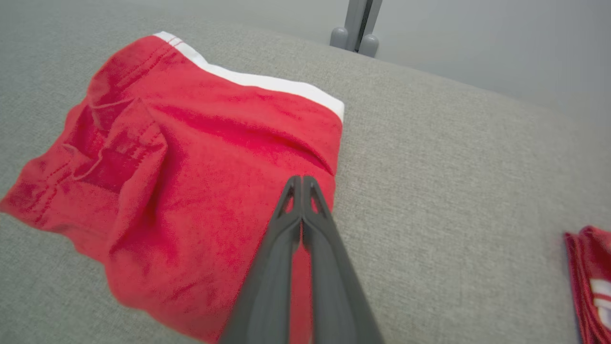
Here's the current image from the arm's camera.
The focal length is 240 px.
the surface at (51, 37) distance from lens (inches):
10
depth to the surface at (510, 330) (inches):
5
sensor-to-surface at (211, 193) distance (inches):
4
